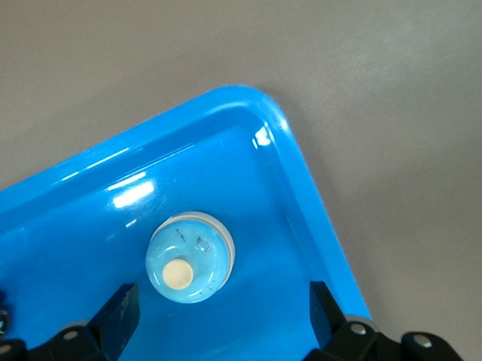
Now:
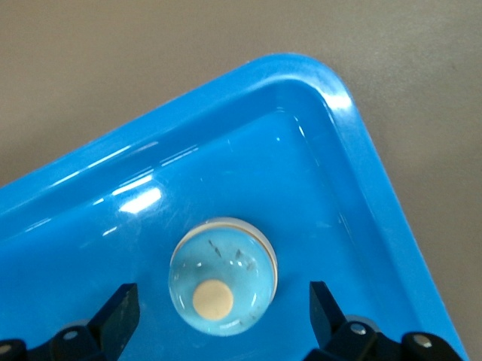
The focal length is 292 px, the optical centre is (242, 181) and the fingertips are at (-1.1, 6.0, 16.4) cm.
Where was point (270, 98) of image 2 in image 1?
[228, 118]
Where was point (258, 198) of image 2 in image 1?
[220, 196]
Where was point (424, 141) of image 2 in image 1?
[351, 153]
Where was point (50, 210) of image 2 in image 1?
[56, 202]
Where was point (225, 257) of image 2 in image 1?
[188, 242]
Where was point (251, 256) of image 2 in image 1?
[209, 242]
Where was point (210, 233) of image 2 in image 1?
[178, 223]
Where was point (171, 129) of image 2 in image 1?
[150, 141]
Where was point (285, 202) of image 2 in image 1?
[241, 200]
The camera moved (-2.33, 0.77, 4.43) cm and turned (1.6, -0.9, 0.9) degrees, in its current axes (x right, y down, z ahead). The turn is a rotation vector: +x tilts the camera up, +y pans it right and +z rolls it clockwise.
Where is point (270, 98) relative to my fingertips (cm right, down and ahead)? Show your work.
Match in image 1: (228, 118)
Lens distortion: small
With the camera's turn undone = (228, 118) rotated by (-1.6, 0.9, -0.9) degrees = (232, 127)
Disparity in x = 232 − 270 = -38 px
Pixels from centre = 232 − 242 = -10 px
Depth = (focal length × move right − pixels from centre × move ahead) / disparity = (292 × (-2.33) − (-10) × 4.43) / (-38) = (-680.36 − (-44.3)) / (-38) = -636.06 / (-38) = 16.7 cm
Right of the camera = (x − centre x) × depth / focal length = (270 − 242) × 16.7 / 292 = 1.6 cm
Down from the camera = (y − centre y) × depth / focal length = (98 − 181) × 16.7 / 292 = -4.7 cm
From the fingertips = (right, down, depth) − fingertips = (1.6, -4.7, 16.7) − (-1.1, 6.0, 16.4) = (2.7, -10.7, 0.3) cm
Is that point where the fingertips would close? no
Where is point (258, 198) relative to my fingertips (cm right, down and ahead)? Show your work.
Match in image 1: (220, 196)
Lens distortion: small
With the camera's turn undone = (220, 196) rotated by (-1.6, 0.9, -0.9) degrees = (225, 204)
Disparity in x = 225 − 258 = -33 px
Pixels from centre = 225 − 242 = -17 px
Depth = (focal length × move right − pixels from centre × move ahead) / disparity = (292 × (-2.33) − (-17) × 4.43) / (-33) = (-680.36 − (-75.31)) / (-33) = -605.05 / (-33) = 18.3 cm
Right of the camera = (x − centre x) × depth / focal length = (258 − 242) × 18.3 / 292 = 1.0 cm
Down from the camera = (y − centre y) × depth / focal length = (198 − 181) × 18.3 / 292 = 1.1 cm
From the fingertips = (right, down, depth) − fingertips = (1.0, 1.1, 18.3) − (-1.1, 6.0, 16.4) = (2.1, -4.9, 1.9) cm
Is that point where the fingertips would close? no
